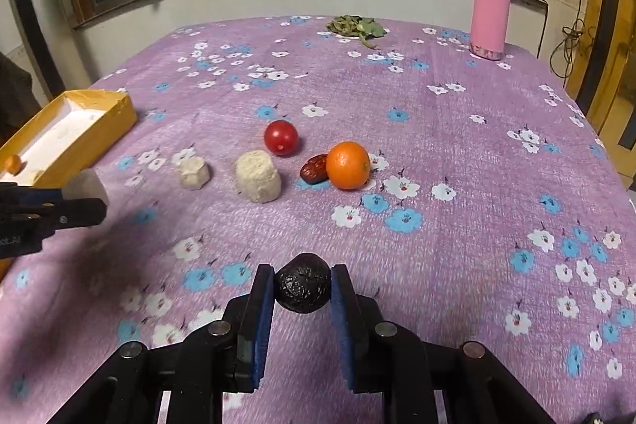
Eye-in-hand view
If you pull the flowered purple cloth seen at (492, 226) toward the centre of the photo, on which side of it are you, right or left? Return JSON. -> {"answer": "left"}
Measuring distance in pixels from the image's bottom edge, which of the dark wrinkled fruit seen at (302, 282) or the orange seen at (347, 166) is closer? Return JSON. -> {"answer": "the dark wrinkled fruit"}
Which way should the camera turn, left or right, for the flowered purple cloth seen at (492, 226) to leave the frame before whatever is at the centre of the current view does? Return JSON. -> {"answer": "left"}
